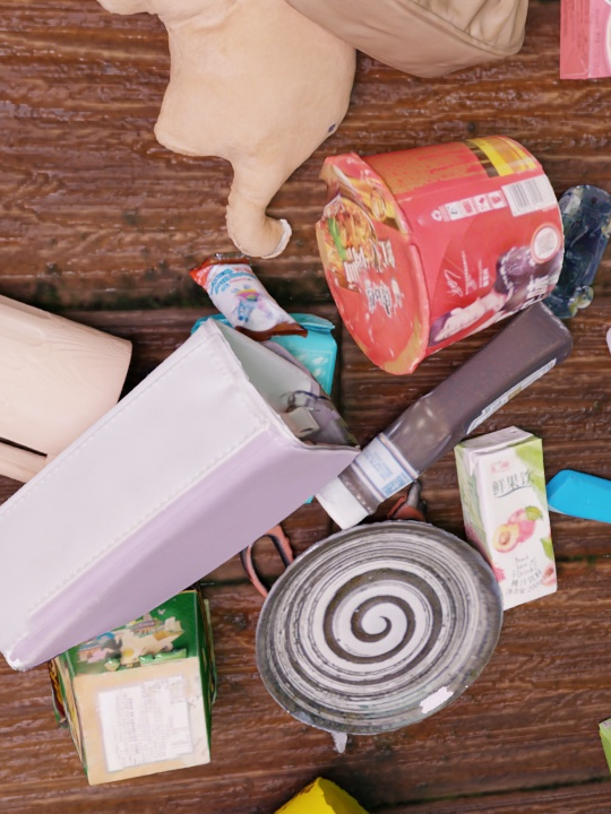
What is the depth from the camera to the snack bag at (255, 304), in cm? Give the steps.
Opposite edges: (190, 271), (305, 333)
Physical size across the line of sight ≈ 8.1 cm
Size in pixels = sqrt((305 - 190)^2 + (333 - 271)^2) = 131 px
Focal length ≈ 1040 px
Distance = focal length * physical size / size in pixels = 1040 * 8.1 / 131 = 64.3 cm
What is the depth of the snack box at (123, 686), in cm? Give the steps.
Opposite edges: (169, 598), (201, 765)
Physical size across the line of sight ≈ 11.2 cm
Size in pixels = sqrt((201 - 169)^2 + (765 - 598)^2) = 170 px
Distance = focal length * physical size / size in pixels = 1040 * 11.2 / 170 = 68.5 cm
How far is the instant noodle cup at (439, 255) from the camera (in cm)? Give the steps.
Opposite edges: (317, 244), (564, 244)
Physical size across the line of sight ≈ 15.2 cm
Size in pixels = 564 - 317 = 247 px
Distance = focal length * physical size / size in pixels = 1040 * 15.2 / 247 = 64.0 cm
